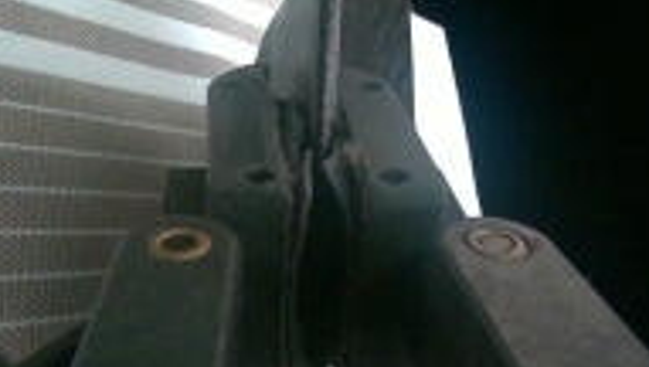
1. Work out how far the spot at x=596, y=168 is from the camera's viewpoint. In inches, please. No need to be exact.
47 in
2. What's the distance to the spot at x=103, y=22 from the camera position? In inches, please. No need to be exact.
10 in
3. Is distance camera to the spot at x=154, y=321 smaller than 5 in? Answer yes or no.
Yes
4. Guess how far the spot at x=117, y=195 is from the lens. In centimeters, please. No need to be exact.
24 cm
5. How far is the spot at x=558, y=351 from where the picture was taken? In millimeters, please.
62 mm
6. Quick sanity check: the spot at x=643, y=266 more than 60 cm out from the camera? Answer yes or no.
Yes
